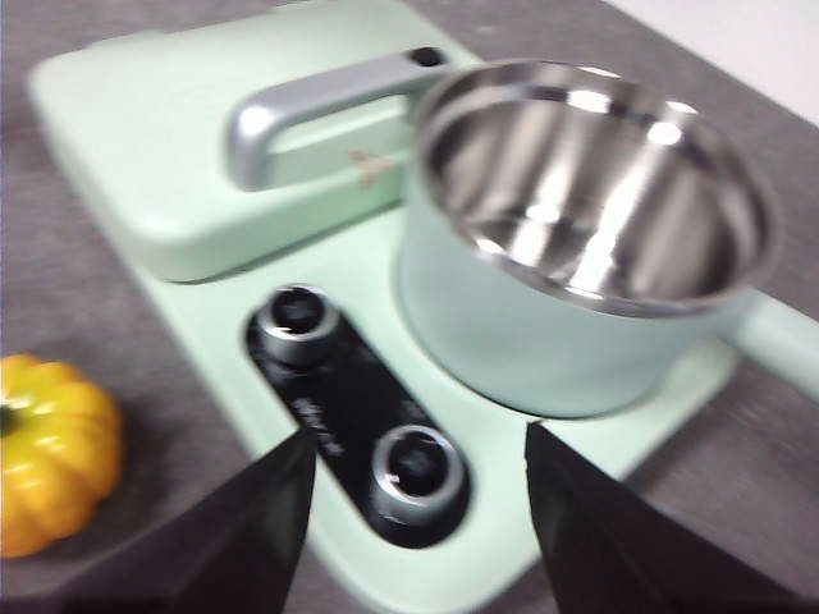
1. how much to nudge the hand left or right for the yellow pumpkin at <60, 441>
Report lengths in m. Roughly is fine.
Left 0.15 m
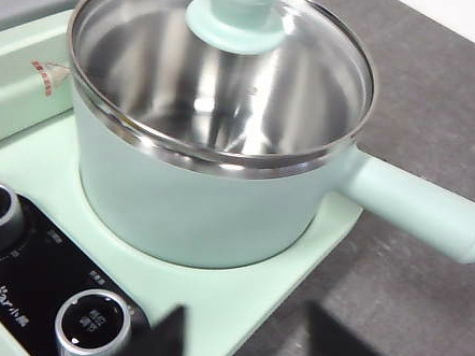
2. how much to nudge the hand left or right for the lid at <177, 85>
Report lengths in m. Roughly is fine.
Left 0.04 m
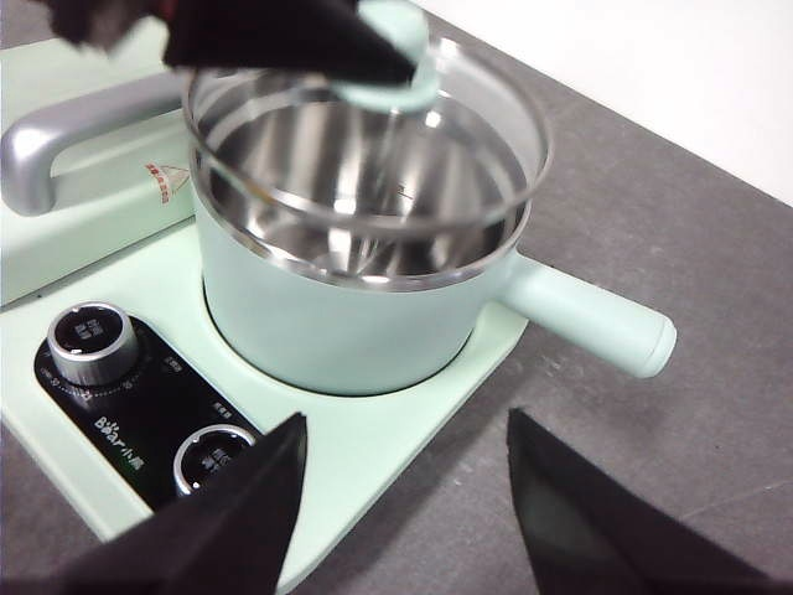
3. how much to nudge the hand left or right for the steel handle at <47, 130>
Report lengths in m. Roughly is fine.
Left 0.16 m
